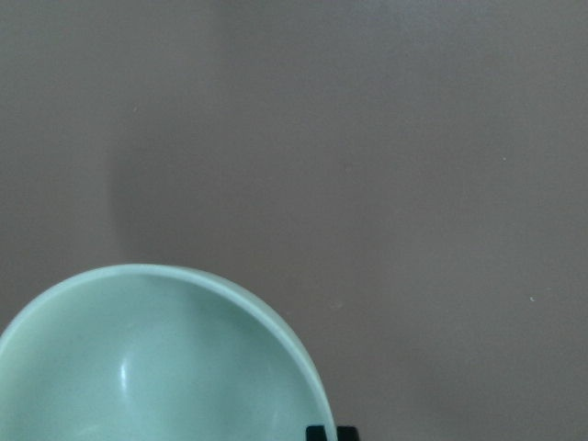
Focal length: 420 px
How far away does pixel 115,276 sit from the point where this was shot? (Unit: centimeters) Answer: 19.8 centimeters
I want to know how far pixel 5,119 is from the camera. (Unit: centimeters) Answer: 32.5 centimeters
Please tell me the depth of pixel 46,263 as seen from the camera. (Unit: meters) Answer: 0.327 meters
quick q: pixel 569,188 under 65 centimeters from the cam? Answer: yes
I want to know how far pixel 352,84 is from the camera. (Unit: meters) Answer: 0.280 meters
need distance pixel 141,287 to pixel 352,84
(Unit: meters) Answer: 0.182 meters
